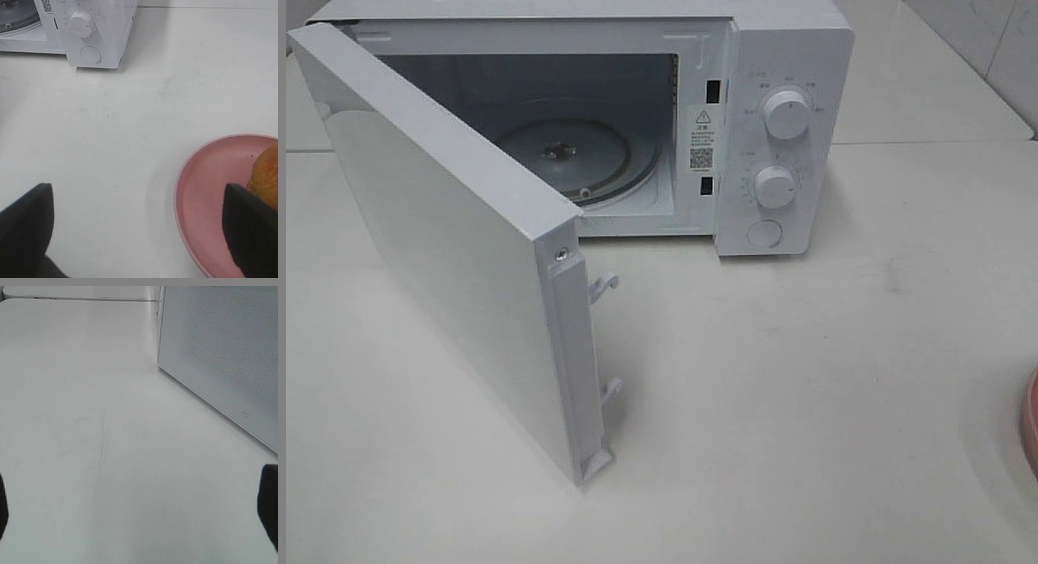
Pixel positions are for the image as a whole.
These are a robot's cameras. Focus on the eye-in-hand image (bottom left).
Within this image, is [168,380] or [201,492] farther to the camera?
[168,380]

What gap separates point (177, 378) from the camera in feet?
1.880

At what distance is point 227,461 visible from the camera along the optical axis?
47.0cm

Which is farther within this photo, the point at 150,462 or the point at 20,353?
the point at 20,353

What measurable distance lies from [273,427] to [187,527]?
16.5 cm

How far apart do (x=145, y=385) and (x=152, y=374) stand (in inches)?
1.12

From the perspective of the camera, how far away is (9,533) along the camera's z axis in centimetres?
39.4

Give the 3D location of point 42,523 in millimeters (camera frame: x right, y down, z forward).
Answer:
(-101, 103, 404)

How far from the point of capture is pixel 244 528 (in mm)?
407

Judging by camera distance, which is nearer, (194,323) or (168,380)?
(194,323)

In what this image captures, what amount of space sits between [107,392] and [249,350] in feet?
0.699

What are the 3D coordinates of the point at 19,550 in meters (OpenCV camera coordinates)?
(-0.118, 0.124, 0.383)

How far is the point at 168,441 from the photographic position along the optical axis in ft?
1.607

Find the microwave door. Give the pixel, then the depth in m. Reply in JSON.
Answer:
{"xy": [251, 365], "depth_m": 0.441}

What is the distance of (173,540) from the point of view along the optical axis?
0.395m

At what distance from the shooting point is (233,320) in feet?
1.412

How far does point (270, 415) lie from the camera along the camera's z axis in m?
0.460

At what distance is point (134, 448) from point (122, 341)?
0.822ft
